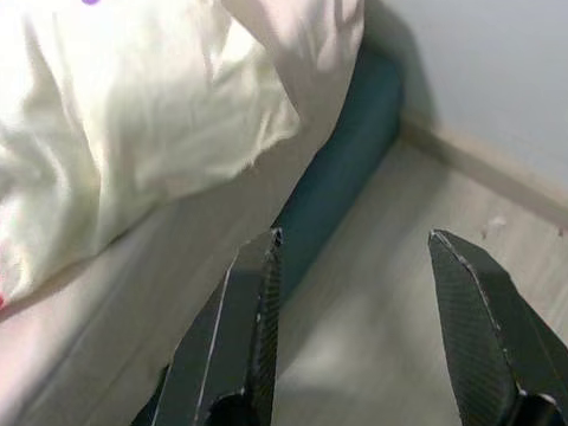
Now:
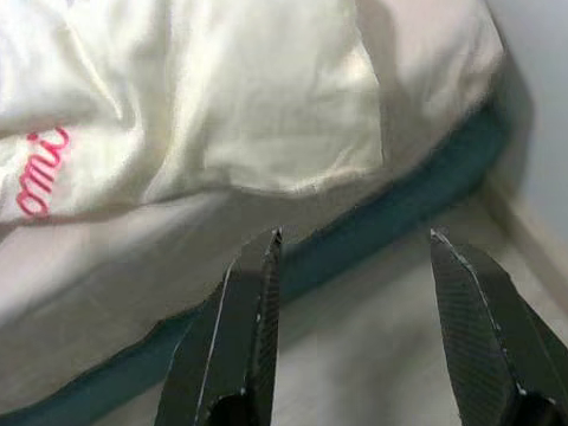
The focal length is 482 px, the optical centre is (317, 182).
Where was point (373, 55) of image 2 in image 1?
[250, 27]
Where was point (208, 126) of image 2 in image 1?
[128, 148]
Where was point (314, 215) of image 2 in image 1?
[263, 203]
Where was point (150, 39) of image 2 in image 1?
[36, 88]
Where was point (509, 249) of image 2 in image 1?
[449, 172]
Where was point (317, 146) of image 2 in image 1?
[236, 125]
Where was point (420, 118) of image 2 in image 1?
[319, 74]
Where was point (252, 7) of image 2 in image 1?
[122, 22]
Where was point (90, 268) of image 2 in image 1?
[70, 335]
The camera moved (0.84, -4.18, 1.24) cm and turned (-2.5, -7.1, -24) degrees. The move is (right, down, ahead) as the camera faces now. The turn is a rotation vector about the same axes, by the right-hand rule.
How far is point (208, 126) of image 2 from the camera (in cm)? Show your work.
Same point in image 1: (128, 148)
Lens distortion: small
Corrected for the turn = (128, 148) rotated by (2.5, 7.1, 24) degrees = (224, 69)
Shift in y = 69 - 126 = -57 px
Pixels from centre = 69 - 182 = -113 px
Depth = (focal length * move down - pixels from centre * move ahead) / shift = (482 * (-4.18) - (-113) * 1.24) / (-57) = (-2014.76 - (-140.12)) / (-57) = -1874.64 / (-57) = 32.9 cm
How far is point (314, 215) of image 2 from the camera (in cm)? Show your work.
Same point in image 1: (263, 203)
Lens distortion: small
Corrected for the turn = (263, 203) rotated by (2.5, 7.1, 24) degrees = (322, 171)
Shift in y = 171 - 215 = -44 px
Pixels from centre = 171 - 182 = -11 px
Depth = (focal length * move down - pixels from centre * move ahead) / shift = (482 * (-4.18) - (-11) * 1.24) / (-44) = (-2014.76 - (-13.64)) / (-44) = -2001.12 / (-44) = 45.5 cm
